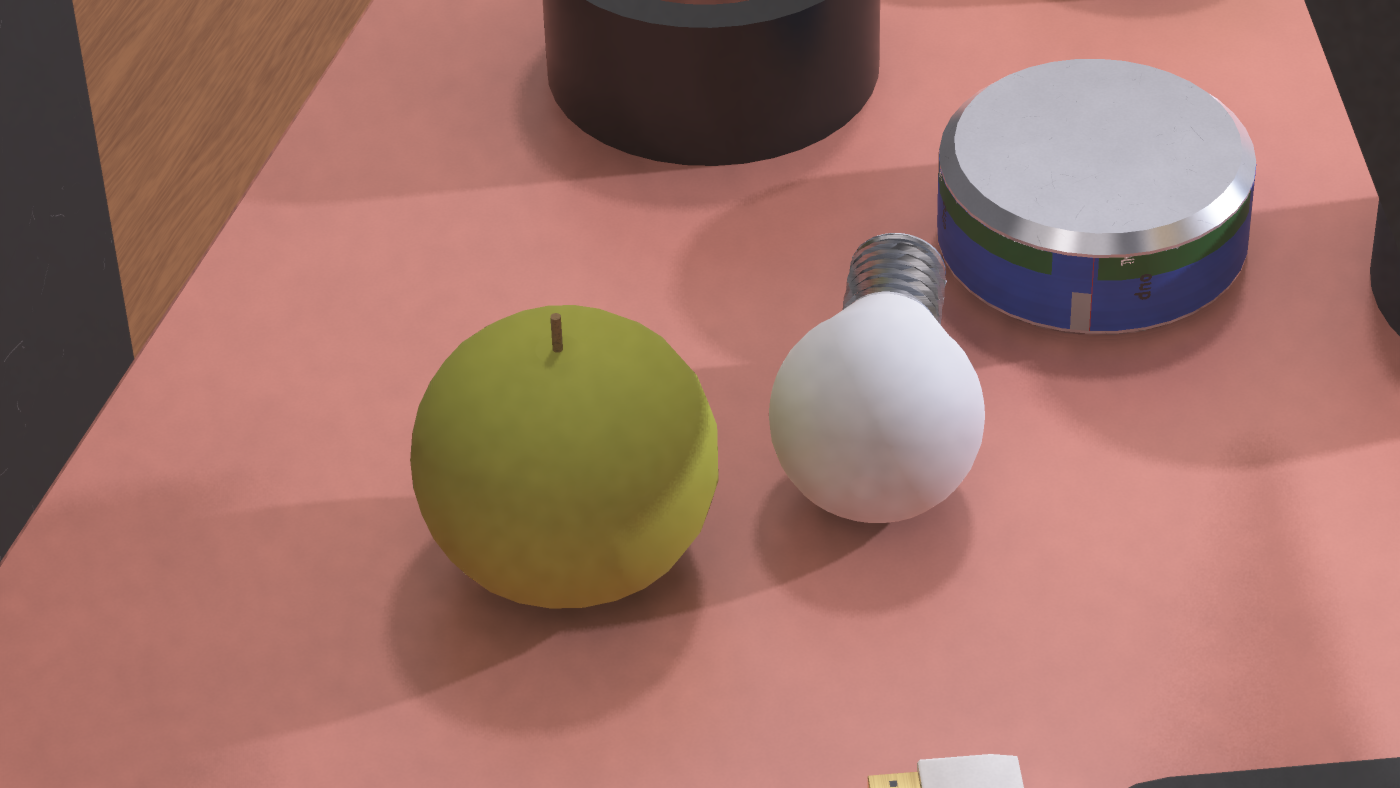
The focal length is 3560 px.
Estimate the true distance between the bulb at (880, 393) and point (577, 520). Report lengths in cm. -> 8.3cm
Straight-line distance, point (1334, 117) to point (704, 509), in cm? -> 26.5cm
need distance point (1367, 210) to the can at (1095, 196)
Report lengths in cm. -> 9.4cm
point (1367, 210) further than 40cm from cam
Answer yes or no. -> Yes
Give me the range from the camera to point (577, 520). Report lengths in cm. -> 83.5cm
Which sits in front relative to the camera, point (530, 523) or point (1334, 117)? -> Point (530, 523)
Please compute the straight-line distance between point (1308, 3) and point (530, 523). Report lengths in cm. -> 22.6cm
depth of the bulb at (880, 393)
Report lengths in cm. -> 86.3cm
